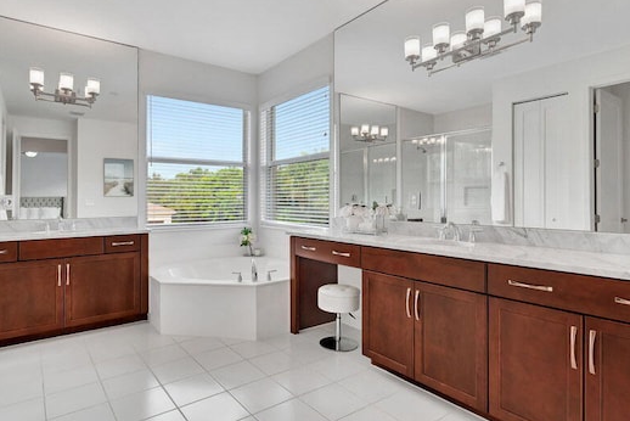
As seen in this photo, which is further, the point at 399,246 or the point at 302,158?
the point at 302,158

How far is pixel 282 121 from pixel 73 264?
258 cm

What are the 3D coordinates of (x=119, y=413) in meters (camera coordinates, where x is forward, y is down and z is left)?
(1.98, 1.11, 1.08)

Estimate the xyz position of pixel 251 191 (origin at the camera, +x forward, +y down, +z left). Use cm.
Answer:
(460, -24, 81)

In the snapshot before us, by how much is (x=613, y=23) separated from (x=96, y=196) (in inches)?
161

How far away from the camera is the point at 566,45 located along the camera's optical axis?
2.12 metres

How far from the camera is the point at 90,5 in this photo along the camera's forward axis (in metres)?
2.86

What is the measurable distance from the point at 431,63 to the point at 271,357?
241 cm

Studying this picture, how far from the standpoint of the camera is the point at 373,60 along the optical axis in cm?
313

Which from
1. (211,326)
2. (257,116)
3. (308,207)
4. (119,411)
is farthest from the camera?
(257,116)

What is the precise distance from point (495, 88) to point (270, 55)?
243cm

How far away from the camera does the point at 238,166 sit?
14.9 feet

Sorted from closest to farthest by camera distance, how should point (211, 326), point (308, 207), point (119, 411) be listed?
point (119, 411) < point (211, 326) < point (308, 207)

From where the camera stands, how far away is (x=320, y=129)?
3733 millimetres

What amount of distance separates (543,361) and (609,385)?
0.24 meters

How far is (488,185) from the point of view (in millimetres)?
2440

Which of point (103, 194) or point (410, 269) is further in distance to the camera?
point (103, 194)

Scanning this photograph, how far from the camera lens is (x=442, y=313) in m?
2.14

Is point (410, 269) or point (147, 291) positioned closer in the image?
point (410, 269)

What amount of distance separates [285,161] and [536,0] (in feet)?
8.78

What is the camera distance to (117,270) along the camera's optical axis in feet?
10.9

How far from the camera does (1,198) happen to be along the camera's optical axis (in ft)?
10.0

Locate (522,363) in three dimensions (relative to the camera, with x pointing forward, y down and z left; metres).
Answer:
(1.81, 0.71, -0.96)
